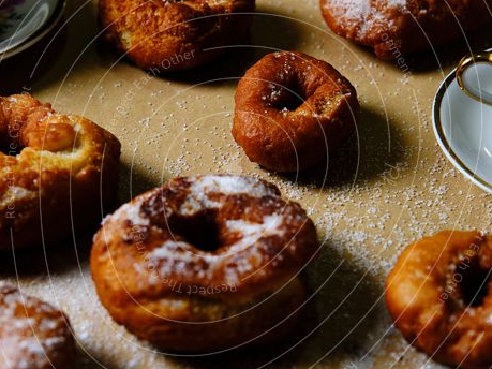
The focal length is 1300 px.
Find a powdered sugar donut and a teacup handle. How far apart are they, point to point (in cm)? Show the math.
Powdered sugar donut: pixel (204, 263), depth: about 46.5 cm
Teacup handle: pixel (488, 96), depth: about 53.7 cm
Difference across the image: about 13.3 cm
Depth difference = 53.7 - 46.5 = 7.2 cm
Total distance = sqrt(difference across the image^2 + depth difference^2) = sqrt(13.3^2 + 7.2^2) = 15.1 cm
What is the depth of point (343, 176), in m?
0.546
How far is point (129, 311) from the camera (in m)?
0.467
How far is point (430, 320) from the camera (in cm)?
46.8
